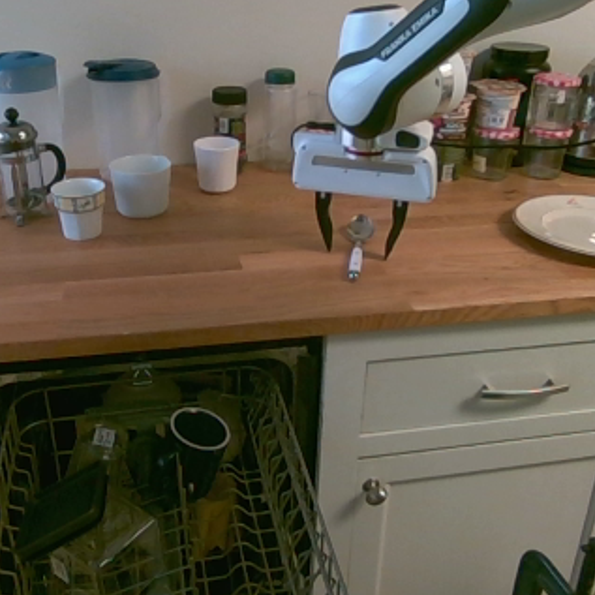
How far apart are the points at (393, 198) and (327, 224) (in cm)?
10.4
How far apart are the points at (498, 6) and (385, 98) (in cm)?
15.2
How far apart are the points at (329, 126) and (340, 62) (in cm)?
18.0
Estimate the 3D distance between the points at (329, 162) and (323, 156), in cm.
1.1
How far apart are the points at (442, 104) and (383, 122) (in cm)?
9.4
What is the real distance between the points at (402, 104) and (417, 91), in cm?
3.0
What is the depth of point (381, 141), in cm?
97.8
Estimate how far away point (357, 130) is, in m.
0.855
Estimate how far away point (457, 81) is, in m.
0.881
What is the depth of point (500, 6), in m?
0.706
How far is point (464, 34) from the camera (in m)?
0.731
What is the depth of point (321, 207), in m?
1.081
